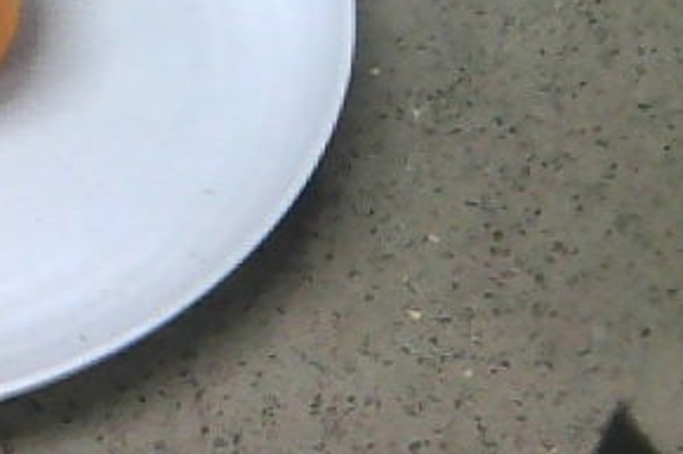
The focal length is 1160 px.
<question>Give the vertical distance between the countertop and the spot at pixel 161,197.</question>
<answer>It's 0.0 cm up.</answer>
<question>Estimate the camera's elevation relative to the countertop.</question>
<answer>The camera is at 24.4 cm.</answer>
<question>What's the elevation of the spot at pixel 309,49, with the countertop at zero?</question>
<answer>It's 2.0 cm up.</answer>
